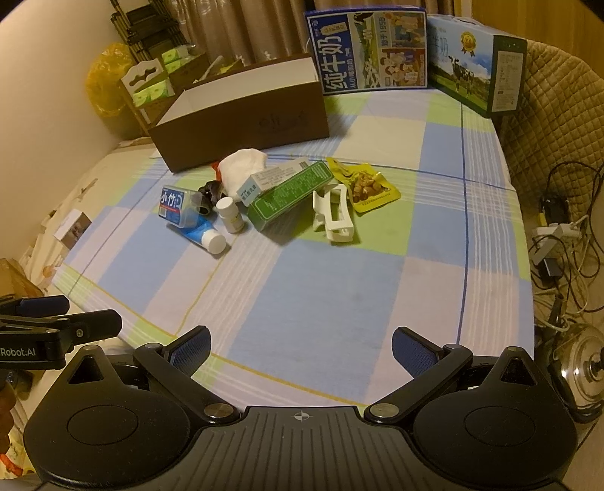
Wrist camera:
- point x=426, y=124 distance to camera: 0.481 meters
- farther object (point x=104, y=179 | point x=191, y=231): Point x=104, y=179
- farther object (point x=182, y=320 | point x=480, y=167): Point x=480, y=167
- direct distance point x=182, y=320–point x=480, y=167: 0.502 meters
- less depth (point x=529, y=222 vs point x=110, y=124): Point x=529, y=222
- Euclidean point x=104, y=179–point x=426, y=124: 1.624 meters
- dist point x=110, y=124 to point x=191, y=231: 1.797 meters
